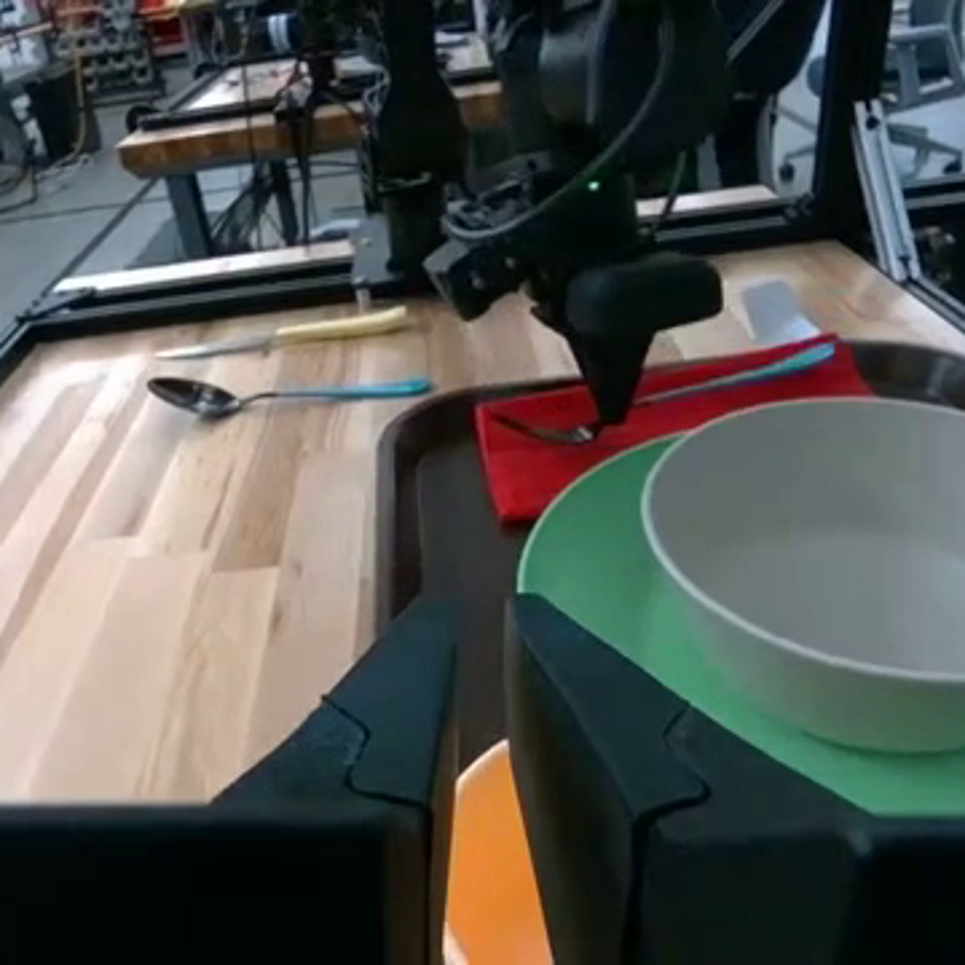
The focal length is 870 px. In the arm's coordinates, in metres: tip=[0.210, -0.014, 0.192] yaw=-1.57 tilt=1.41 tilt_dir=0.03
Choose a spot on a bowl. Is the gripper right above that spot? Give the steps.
Bowl: at (920, 566)
Spot straight below the gripper: below the picture
Gap right in the picture ≈ 0.190 m
Gap up in the picture ≈ 0.229 m
Picture right, in the arm's axes = (cos(yaw), sin(yaw)) = (cos(-1.57), sin(-1.57)) = (0.001, -1.000)
Picture up, in the arm's axes = (-sin(yaw), cos(yaw)) = (1.000, 0.001)
Move = gap right × picture right + gap up × picture up = 0.190 × (0.001, -1.000) + 0.229 × (1.000, 0.001) = (0.229, -0.190) m
Goal = tip + move = (0.210, -0.014) + (0.229, -0.190) = (0.439, -0.204) m
Length of the move = √(0.229² + (-0.190)²) = 0.298 m
Lined up (within 0.02 m)? 0.298 ≥ 0.02, so no
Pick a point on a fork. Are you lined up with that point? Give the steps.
Fork: at (569, 438)
Spot straight below the gripper: below the picture
Gap right in the picture ≈ 0.060 m
Gap up in the picture ≈ 0.386 m
Picture right, in the arm's axes = (cos(yaw), sin(yaw)) = (cos(-1.57), sin(-1.57)) = (0.001, -1.000)
Picture up, in the arm's axes = (-sin(yaw), cos(yaw)) = (1.000, 0.001)
Move = gap right × picture right + gap up × picture up = 0.060 × (0.001, -1.000) + 0.386 × (1.000, 0.001) = (0.386, -0.060) m
Goal = tip + move = (0.210, -0.014) + (0.386, -0.060) = (0.596, -0.074) m
Length of the move = √(0.386² + (-0.060)²) = 0.391 m
Lined up (within 0.02 m)? 0.391 ≥ 0.02, so no
